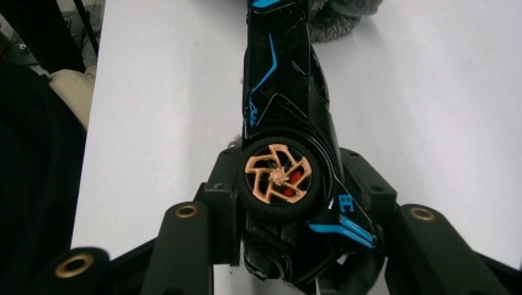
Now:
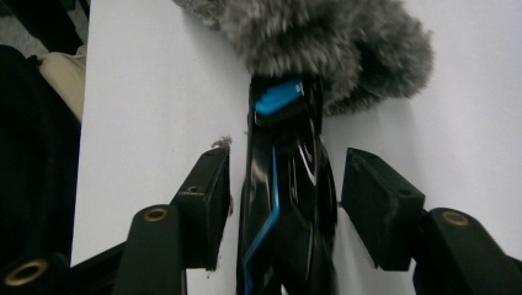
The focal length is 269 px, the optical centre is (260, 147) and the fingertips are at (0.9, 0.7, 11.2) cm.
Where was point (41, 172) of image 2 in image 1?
[45, 169]
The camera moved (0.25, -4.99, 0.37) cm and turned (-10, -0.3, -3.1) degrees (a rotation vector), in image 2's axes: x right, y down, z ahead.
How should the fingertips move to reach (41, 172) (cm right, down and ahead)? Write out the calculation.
Same point in image 1: (45, 169)
Lens distortion: small
With the camera's turn undone = (45, 169) rotated by (10, 0.3, 3.1) degrees = (47, 110)
Shift in y = 110 − 172 = -62 px
Pixels from centre = 110 − 147 = -37 px
Depth = (focal length × move down − pixels from centre × move ahead) / shift = (269 × (-4.99) − (-37) × 0.37) / (-62) = (-1342.31 − (-13.69)) / (-62) = -1328.62 / (-62) = 21.4 cm
Right of the camera ≈ -17.7 cm
Down from the camera ≈ 2.1 cm
Offset = (right, down, depth) − fingertips = (-17.7, 2.1, 21.4) − (0.9, 0.7, 11.2) = (-18.6, 1.4, 10.2) cm
If I closed now, would that point be between the fingertips? no
